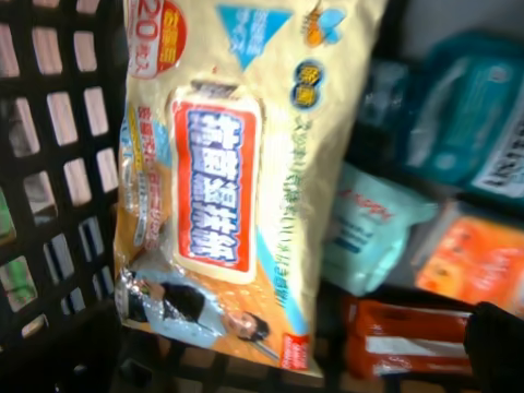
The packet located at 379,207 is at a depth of 189 mm.
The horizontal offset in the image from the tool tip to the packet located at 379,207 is 48 mm right.
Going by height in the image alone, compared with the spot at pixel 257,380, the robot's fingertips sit higher.
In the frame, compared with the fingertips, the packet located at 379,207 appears higher.
